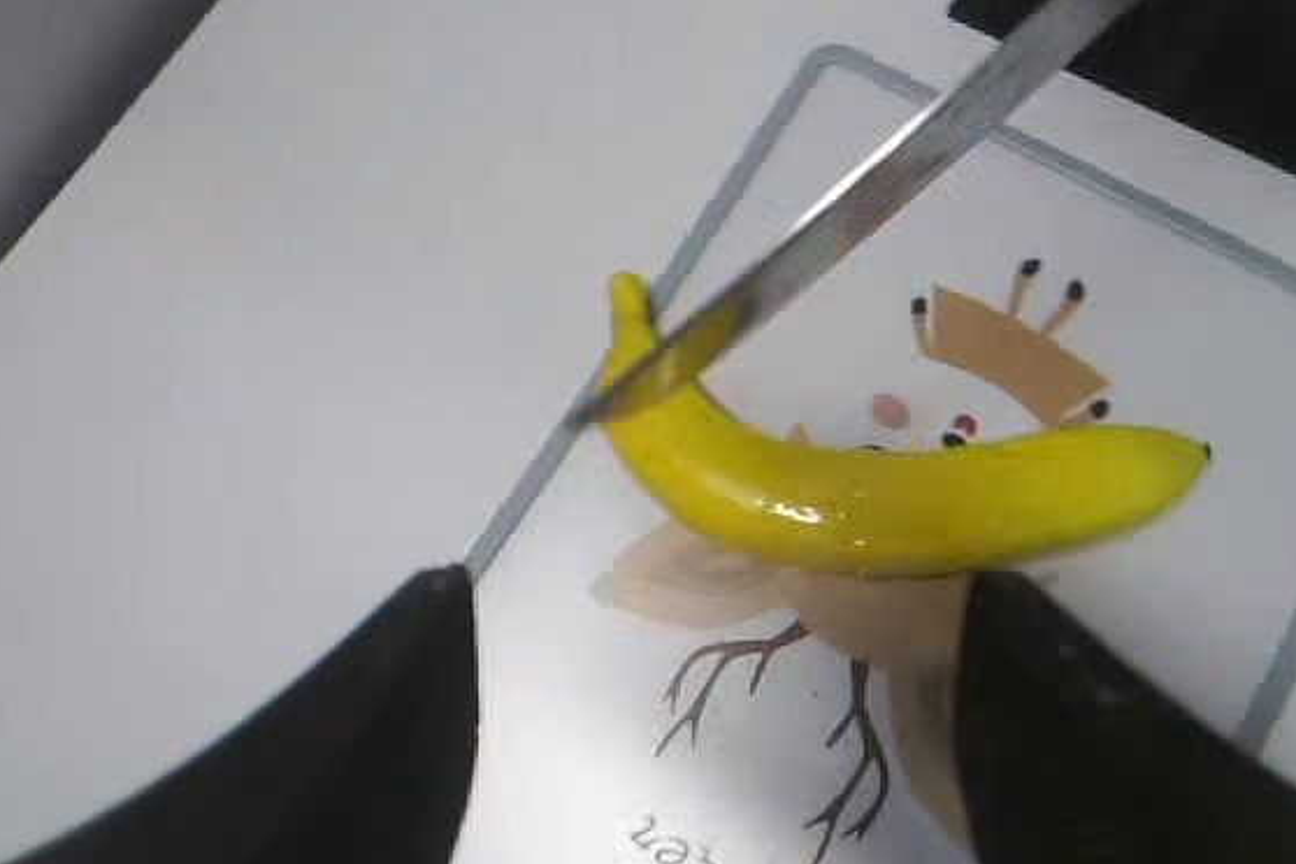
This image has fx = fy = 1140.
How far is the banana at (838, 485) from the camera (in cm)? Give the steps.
Real size ≈ 15.0 cm
Endpoints: (626, 465), (1156, 517)
Apparent size = √((1156 - 626)² + (517 - 465)²) = 533 px
Distance from the camera = focal length · real size / apparent size = 1140 · 15.0 / 533 = 32.1 cm
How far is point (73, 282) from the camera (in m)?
0.398
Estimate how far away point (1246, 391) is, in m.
0.353
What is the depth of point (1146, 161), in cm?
37.9
